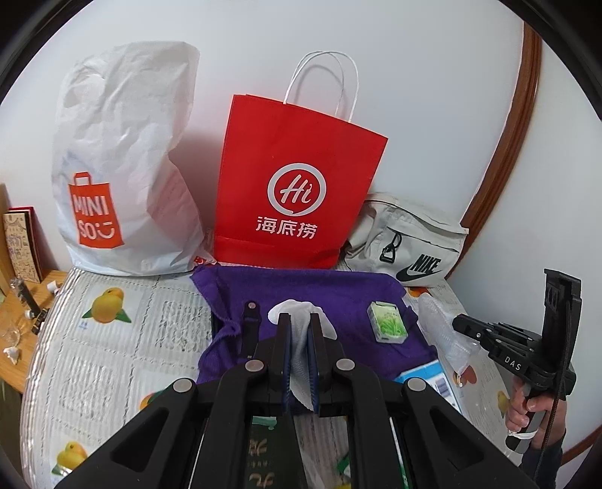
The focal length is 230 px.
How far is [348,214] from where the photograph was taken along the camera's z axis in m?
0.366

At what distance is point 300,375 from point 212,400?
0.061 m

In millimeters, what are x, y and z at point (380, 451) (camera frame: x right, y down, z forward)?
(20, 45, 38)

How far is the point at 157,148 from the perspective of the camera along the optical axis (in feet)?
0.625

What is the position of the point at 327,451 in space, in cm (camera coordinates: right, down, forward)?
(3.5, 22.4, 20.2)

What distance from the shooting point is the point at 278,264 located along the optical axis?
0.408m

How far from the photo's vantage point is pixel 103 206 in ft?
0.620

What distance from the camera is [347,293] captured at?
1.351 ft

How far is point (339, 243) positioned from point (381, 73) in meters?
0.356

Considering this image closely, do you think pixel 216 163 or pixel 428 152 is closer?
pixel 216 163

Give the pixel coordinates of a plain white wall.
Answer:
(414, 75)

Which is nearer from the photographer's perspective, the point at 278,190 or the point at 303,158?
the point at 303,158

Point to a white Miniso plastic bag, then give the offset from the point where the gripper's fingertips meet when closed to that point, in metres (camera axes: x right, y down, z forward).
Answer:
(124, 158), offset (-0.180, -0.142, 0.043)

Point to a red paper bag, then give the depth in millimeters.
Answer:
(297, 187), 320 millimeters

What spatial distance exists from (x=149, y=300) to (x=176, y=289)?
1.88 inches

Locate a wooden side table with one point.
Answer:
(24, 368)

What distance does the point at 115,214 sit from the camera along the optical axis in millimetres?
201

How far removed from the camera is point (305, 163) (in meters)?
0.297

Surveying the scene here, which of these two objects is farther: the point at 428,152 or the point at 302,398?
the point at 428,152

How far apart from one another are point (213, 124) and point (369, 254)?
0.381m

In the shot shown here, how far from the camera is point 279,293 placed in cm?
36.7
